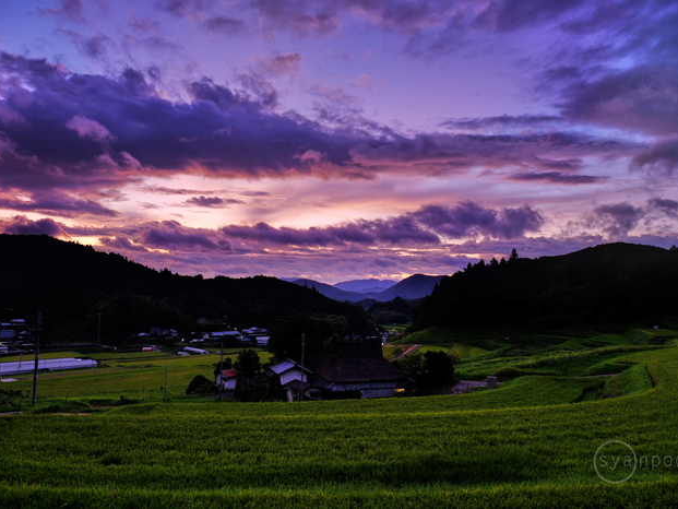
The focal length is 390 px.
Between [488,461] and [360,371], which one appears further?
[360,371]

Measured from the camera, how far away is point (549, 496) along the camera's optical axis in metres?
7.35

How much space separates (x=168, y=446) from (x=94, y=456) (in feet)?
6.03

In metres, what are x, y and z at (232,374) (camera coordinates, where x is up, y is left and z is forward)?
(-12.13, 10.78, 38.96)

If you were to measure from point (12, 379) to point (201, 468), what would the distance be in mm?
53780

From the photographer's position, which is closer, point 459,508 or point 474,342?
point 459,508

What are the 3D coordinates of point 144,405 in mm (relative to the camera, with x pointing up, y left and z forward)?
(-7829, 10004, 19946)

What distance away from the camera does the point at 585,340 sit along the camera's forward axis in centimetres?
5512

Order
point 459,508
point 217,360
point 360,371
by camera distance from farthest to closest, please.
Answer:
point 217,360 > point 360,371 > point 459,508

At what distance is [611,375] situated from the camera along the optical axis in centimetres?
2756

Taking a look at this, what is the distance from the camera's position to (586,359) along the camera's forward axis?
3438 centimetres

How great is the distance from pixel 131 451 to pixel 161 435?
169 cm

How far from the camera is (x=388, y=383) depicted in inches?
1267

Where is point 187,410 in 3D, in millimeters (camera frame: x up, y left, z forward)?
(-7743, 7509, 19156)

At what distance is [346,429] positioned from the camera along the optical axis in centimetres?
1281

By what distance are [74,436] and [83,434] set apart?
287 mm

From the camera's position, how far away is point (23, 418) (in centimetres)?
1403

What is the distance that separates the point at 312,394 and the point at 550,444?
2337cm

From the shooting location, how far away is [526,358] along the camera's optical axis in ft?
140

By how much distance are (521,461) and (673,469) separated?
3.52 m

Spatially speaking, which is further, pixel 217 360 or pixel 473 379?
pixel 217 360

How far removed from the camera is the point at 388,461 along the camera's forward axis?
9.71m

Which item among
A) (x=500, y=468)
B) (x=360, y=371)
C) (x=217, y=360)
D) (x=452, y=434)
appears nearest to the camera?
(x=500, y=468)
